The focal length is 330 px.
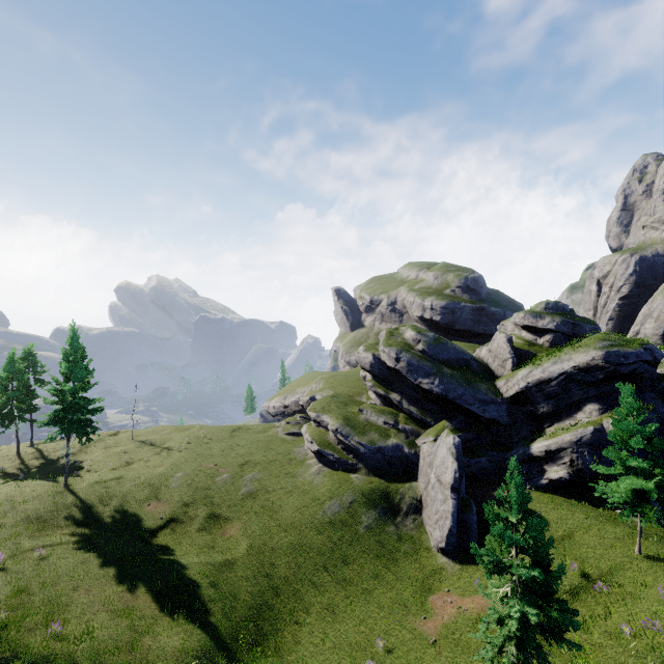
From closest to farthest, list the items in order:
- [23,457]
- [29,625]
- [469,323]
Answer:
[29,625], [23,457], [469,323]

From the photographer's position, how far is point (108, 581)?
2109 cm

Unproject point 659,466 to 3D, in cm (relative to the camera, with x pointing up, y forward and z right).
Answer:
(-811, 2005, 1976)

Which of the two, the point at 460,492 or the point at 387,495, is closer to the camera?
the point at 460,492

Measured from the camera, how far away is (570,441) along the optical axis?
2705cm

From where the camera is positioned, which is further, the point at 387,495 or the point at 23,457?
the point at 23,457

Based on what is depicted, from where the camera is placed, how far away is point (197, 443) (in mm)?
44594

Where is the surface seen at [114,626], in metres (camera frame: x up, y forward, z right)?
(-15.74, 17.77, -11.63)

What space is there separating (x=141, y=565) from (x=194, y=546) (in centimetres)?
425

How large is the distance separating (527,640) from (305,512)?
2082 cm

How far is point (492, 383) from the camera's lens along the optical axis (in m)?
34.6

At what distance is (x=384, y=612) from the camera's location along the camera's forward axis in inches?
853

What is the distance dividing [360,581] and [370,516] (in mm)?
5894

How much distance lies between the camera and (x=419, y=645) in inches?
750

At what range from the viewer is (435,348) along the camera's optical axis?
37.2 m

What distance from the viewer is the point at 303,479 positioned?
114 ft

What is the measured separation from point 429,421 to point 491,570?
71.8 feet

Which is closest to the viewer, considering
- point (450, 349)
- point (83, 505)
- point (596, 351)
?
point (596, 351)

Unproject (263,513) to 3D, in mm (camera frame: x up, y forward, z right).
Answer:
(-16624, 30484, -6335)

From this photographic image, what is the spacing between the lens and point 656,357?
26.6m

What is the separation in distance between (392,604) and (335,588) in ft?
13.5

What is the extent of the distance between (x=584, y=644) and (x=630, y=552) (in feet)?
23.5

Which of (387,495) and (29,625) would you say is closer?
(29,625)
